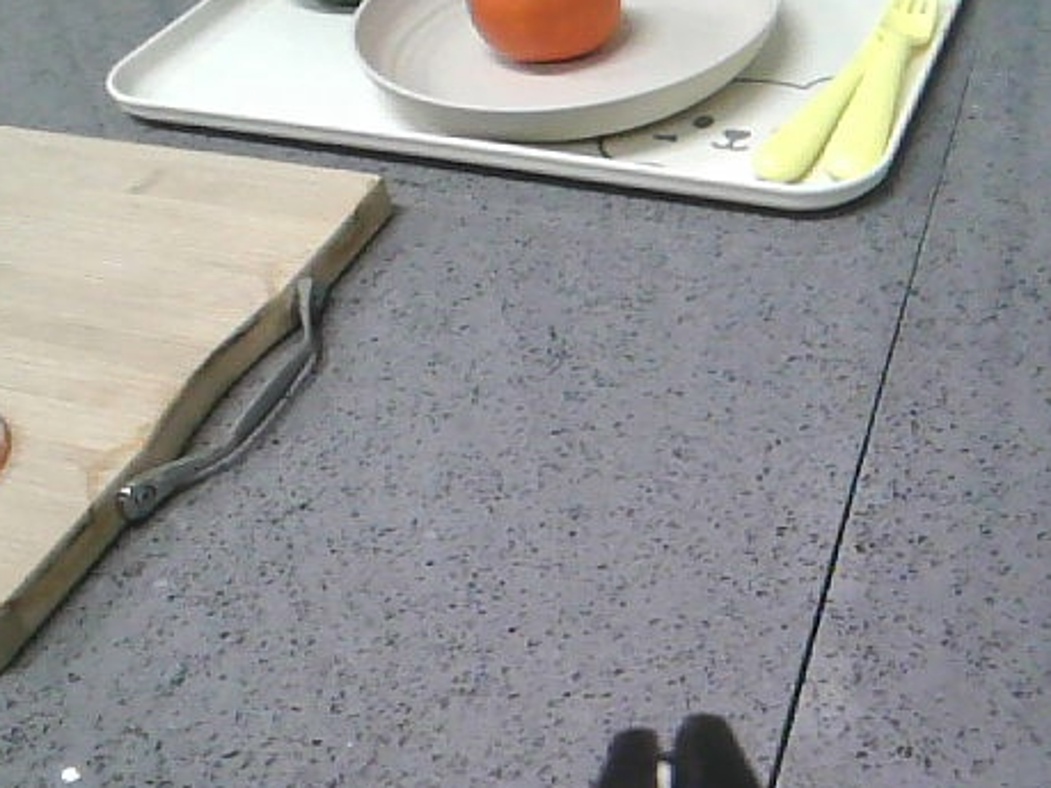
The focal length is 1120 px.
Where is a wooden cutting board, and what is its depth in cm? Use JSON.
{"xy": [117, 276], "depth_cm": 42.5}
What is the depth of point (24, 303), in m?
0.42
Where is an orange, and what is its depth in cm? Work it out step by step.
Location: (525, 17)
Edges: (472, 19), (619, 19)
Size in the image = 619 - 472 = 147 px
Real size ≈ 6.7 cm
Distance = focal length * real size / size in the image = 1120 * 6.7 / 147 = 51.0 cm
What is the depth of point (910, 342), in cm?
39.3
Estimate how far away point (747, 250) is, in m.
0.44
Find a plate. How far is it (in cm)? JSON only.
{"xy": [688, 33], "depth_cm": 55.8}
